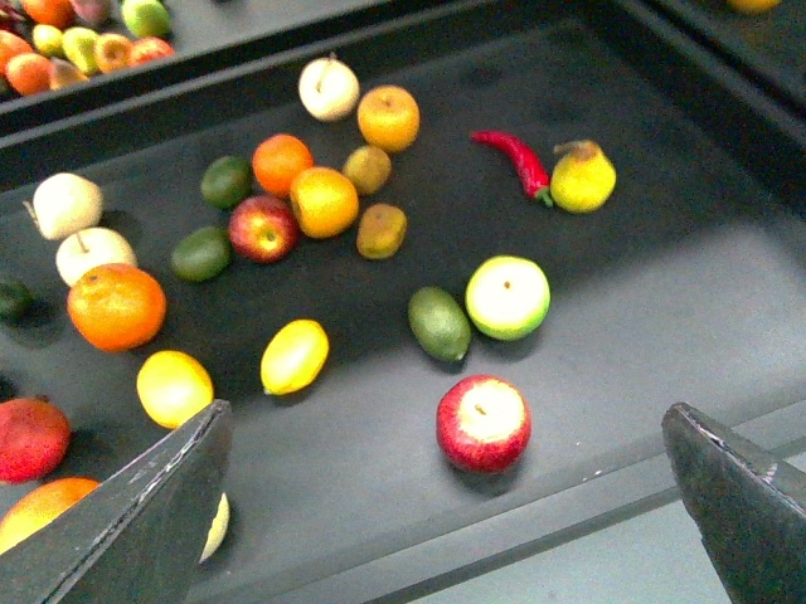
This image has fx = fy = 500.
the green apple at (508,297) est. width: 3.3 inches
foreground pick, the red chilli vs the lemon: the lemon
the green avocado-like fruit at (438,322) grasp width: 2.2 inches
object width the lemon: 3.3 inches
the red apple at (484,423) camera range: 16.3 inches
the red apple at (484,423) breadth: 3.1 inches
